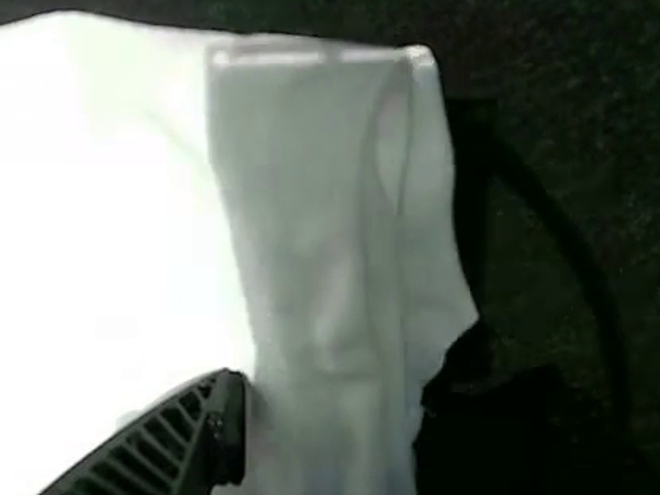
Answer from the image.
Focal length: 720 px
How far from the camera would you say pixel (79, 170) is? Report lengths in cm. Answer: Around 12.3 cm
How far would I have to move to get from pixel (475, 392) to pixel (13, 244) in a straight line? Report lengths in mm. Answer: Around 92 mm
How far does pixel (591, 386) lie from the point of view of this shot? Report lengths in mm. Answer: Around 148 mm
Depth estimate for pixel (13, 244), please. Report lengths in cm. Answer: Around 12.8 cm
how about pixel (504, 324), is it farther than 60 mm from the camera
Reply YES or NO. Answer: YES
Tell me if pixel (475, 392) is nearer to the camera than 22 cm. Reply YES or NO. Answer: YES
